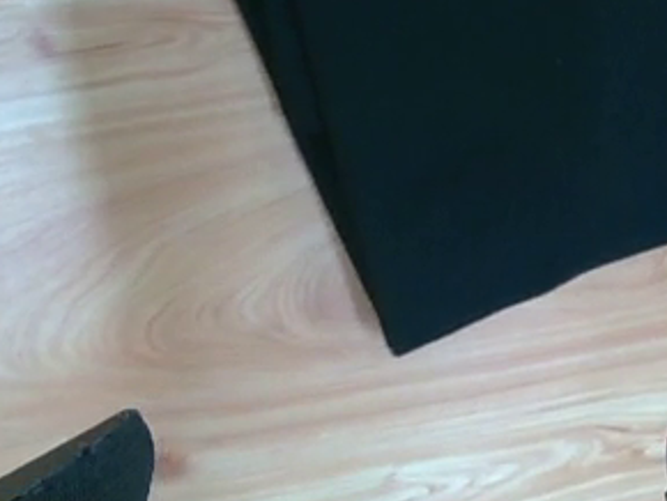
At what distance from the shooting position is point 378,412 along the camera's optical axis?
0.320 m

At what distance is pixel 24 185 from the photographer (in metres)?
0.273

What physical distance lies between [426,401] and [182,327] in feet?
0.300

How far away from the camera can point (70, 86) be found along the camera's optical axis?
0.268m

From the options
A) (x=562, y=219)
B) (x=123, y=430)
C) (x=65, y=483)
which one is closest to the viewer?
(x=65, y=483)

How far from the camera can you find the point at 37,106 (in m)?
0.268

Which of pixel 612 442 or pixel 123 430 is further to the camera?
pixel 612 442

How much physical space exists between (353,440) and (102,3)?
16.6 cm

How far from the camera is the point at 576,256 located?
31.5cm

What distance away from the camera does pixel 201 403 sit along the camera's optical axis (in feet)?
1.001

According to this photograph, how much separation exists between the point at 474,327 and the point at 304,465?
0.258 ft

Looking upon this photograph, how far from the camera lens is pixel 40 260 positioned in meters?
0.281

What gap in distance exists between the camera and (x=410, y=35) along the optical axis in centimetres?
28.1

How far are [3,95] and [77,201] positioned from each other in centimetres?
3.6

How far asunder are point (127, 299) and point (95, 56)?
75 mm

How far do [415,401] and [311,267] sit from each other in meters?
0.065

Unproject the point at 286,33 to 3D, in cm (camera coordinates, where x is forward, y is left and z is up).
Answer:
(27.4, 1.3, 6.4)

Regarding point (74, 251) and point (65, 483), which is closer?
point (65, 483)

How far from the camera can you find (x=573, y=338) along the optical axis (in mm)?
327

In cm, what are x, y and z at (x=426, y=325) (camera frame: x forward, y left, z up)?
(31.0, -3.3, -2.6)

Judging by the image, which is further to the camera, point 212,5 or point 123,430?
point 212,5

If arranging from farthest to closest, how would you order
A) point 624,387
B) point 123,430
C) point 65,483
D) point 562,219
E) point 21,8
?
point 624,387 > point 562,219 > point 21,8 > point 123,430 > point 65,483

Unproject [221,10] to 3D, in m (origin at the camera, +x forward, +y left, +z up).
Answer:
(0.270, 0.032, 0.069)
